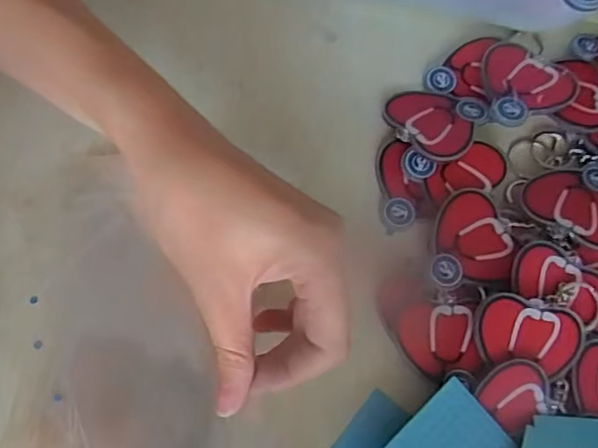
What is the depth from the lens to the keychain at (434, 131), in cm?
31.3
